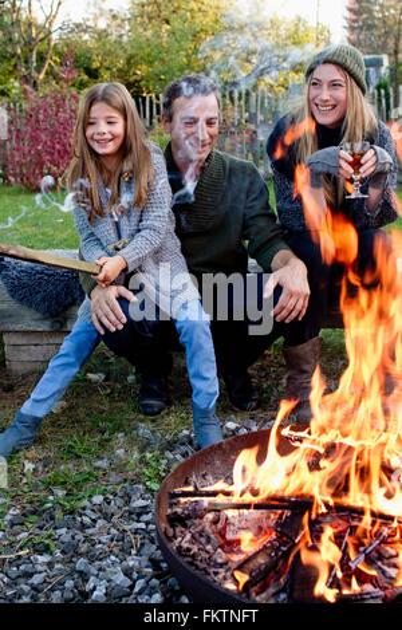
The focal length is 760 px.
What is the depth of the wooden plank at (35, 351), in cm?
404.3
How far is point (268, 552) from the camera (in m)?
2.13
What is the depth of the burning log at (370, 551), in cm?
212.7
